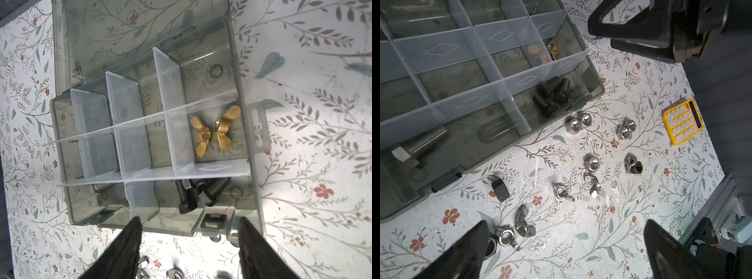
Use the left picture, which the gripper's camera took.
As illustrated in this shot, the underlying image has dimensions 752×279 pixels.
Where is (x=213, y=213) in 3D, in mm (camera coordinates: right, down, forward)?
(33, 85, 195)

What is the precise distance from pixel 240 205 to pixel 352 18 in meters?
0.20

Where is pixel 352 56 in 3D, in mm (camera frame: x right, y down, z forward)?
(153, -71, 137)

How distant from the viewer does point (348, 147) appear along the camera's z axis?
0.14 meters

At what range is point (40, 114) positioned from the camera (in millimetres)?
373

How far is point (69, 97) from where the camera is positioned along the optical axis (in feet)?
0.83

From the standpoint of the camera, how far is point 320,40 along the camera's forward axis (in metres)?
0.15

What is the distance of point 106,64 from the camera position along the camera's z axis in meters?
0.27

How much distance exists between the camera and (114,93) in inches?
7.75

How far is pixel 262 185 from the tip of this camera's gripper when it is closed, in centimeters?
12.2

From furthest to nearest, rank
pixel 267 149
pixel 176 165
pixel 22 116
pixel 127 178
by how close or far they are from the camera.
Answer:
1. pixel 22 116
2. pixel 127 178
3. pixel 176 165
4. pixel 267 149

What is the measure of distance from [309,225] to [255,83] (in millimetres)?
154

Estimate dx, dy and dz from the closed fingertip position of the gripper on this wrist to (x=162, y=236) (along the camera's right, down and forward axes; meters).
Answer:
(-0.037, 0.094, 0.154)

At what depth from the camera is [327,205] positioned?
15.6 centimetres

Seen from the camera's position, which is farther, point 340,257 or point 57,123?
point 57,123

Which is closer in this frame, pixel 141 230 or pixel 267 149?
pixel 141 230

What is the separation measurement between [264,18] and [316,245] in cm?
23.3

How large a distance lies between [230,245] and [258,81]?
19.3 cm

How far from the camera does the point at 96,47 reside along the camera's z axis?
0.901 ft

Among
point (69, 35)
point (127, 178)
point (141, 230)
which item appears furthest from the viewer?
point (69, 35)

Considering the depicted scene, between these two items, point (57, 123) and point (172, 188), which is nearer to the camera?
point (172, 188)

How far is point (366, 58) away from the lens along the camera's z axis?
13.4 cm

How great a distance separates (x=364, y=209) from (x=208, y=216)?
0.494ft

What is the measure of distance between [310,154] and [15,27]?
0.65 m

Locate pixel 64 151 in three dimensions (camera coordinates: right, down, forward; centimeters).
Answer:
(-20.5, 1.8, 27.0)

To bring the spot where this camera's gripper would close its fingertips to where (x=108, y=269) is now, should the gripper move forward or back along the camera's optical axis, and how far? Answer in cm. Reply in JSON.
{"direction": "back", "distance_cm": 3.4}

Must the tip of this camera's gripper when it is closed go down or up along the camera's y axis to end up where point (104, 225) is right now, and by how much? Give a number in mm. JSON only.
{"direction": "down", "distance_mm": 67}
